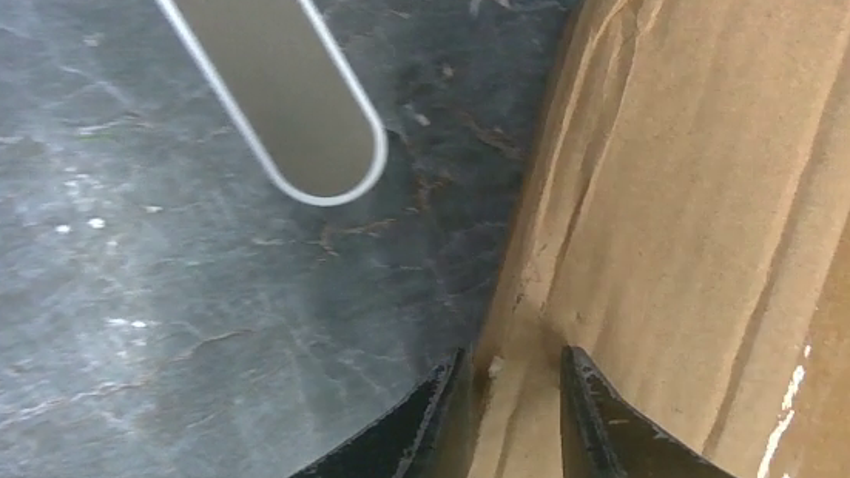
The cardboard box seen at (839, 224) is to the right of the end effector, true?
yep
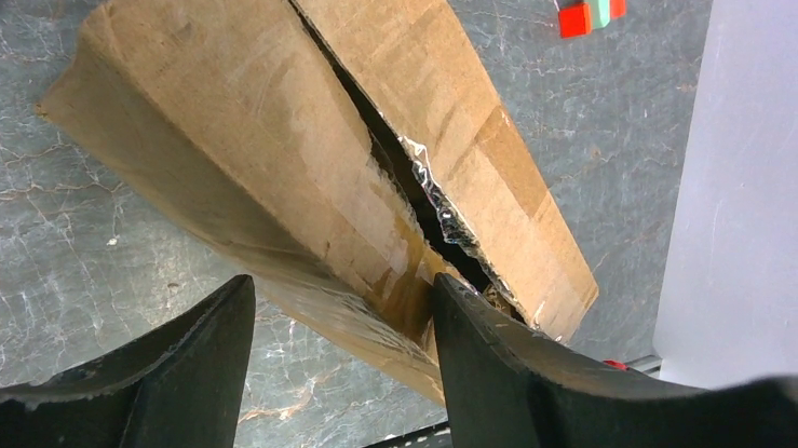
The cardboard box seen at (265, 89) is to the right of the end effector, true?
nope
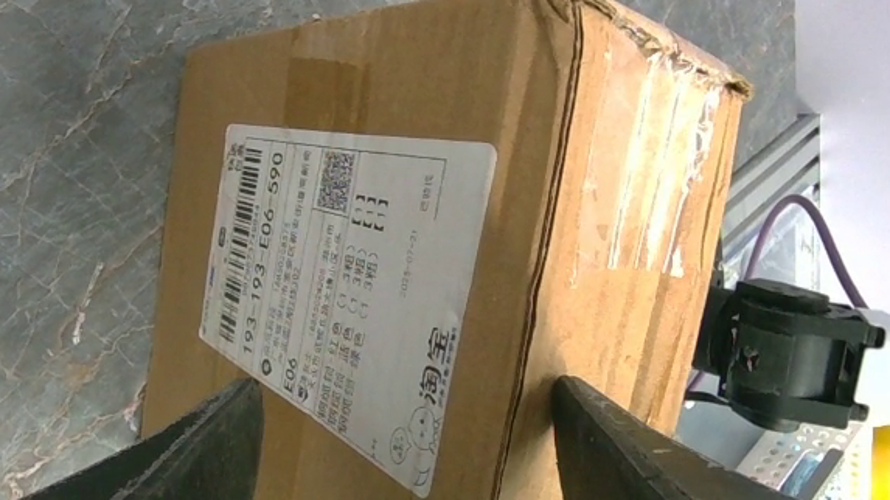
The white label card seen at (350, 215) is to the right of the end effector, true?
nope
